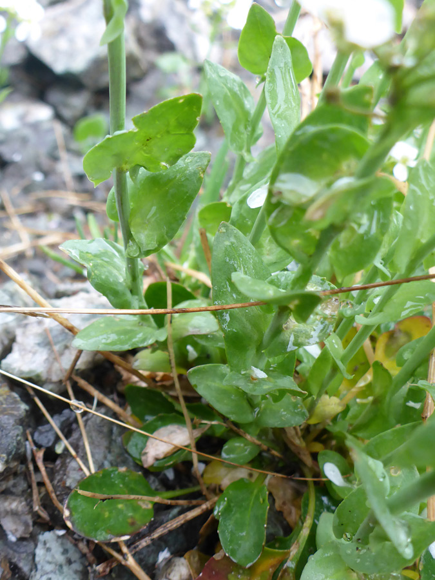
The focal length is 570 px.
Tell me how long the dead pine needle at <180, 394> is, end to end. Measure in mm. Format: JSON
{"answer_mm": 69}
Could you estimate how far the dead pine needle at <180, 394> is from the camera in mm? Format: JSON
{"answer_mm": 180}
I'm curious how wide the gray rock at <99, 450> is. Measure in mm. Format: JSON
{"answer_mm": 29}
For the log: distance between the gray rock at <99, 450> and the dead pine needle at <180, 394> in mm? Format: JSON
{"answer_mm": 34}
